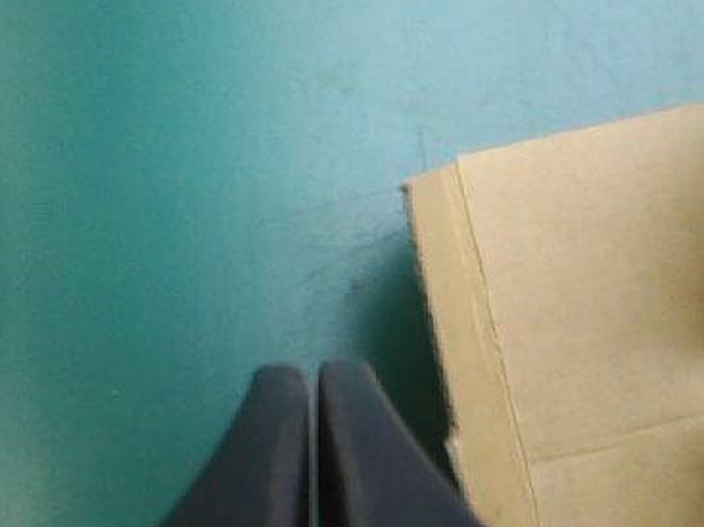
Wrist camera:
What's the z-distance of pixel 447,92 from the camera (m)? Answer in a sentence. That's 0.357 m.
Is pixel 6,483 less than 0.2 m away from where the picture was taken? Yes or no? no
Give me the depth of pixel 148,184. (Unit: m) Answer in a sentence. It's about 0.346 m away.
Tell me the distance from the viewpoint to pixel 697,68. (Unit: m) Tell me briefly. 0.361 m, roughly.
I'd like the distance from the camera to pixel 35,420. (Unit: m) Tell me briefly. 0.332 m from the camera.
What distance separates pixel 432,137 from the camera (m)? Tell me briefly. Looks like 0.354 m.
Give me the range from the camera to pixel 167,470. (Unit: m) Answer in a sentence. It's about 0.333 m away.
